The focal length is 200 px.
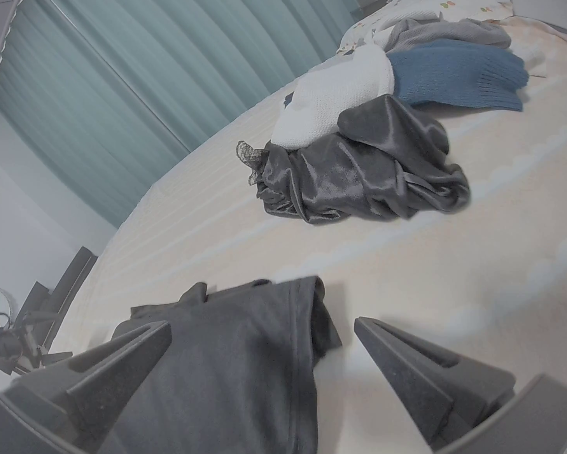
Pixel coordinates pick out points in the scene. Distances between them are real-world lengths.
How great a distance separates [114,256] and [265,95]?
4.282 feet

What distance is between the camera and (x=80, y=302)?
0.528 meters

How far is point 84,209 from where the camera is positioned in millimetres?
1704

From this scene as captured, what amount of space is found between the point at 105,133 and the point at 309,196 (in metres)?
2.045

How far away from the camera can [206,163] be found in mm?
654

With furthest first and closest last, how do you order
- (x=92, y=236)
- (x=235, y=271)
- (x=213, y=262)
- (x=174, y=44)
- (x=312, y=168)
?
(x=92, y=236), (x=174, y=44), (x=213, y=262), (x=235, y=271), (x=312, y=168)

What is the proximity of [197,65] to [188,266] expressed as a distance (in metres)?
1.429

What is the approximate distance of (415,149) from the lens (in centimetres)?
12.9

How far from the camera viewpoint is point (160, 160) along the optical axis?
59.29 inches

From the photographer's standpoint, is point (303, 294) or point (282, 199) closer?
point (303, 294)

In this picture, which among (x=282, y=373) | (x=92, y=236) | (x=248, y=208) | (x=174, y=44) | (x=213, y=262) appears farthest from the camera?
(x=92, y=236)

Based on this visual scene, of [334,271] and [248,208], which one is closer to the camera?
[334,271]

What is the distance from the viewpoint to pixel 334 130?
0.195m

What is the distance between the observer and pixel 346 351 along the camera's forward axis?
0.359ft

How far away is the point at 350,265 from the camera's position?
0.480 ft

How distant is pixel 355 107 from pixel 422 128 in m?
0.071

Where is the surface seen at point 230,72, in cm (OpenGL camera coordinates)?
(-32.7, 102.0, -109.9)

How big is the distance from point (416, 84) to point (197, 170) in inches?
25.97

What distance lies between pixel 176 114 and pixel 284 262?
1594mm

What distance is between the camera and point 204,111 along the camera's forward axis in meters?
1.269

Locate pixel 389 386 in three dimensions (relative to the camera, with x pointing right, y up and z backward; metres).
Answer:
(0.058, -0.083, -0.085)

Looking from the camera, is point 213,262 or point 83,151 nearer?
point 213,262

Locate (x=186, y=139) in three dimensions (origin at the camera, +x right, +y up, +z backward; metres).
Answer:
(-0.760, 0.699, -1.404)
